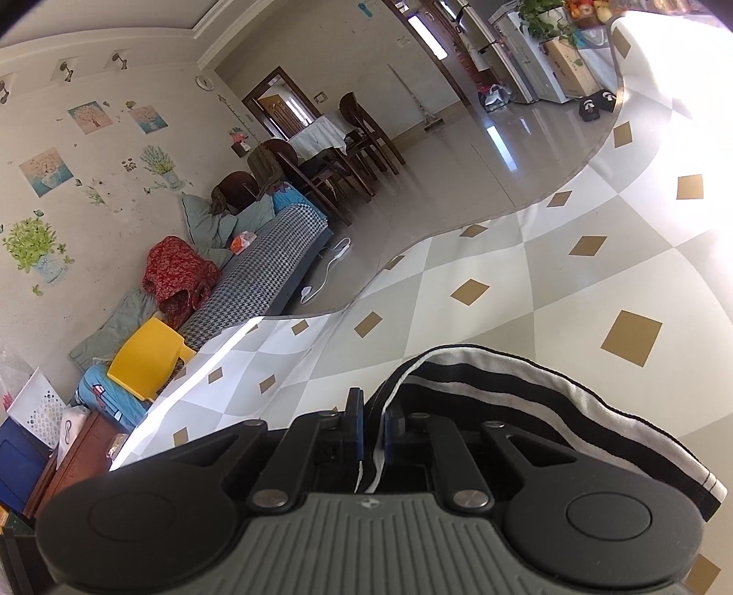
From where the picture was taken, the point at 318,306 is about 1.5 m away.
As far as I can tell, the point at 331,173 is 2.3 m from the camera.
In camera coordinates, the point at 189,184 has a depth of 2.2 m.
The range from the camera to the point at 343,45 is 3.5 m.
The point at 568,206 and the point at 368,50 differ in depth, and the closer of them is the point at 568,206.
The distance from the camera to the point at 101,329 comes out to 1.3 m.
